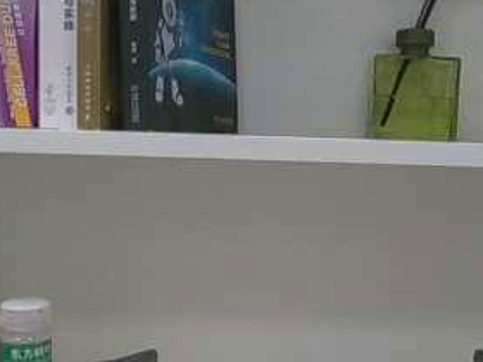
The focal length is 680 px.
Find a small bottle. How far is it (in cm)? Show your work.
Location: (414, 85)
Endpoints: (373, 82), (459, 86)
Span in the image = √((459 - 373)² + (86 - 82)²) = 86 px
Physical span ≈ 9.0 cm
Depth = focal length · physical span / span in the image = 680 · 9.0 / 86 = 71.2 cm
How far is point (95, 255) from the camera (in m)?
0.75
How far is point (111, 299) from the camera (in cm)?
75.8
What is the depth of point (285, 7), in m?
0.73
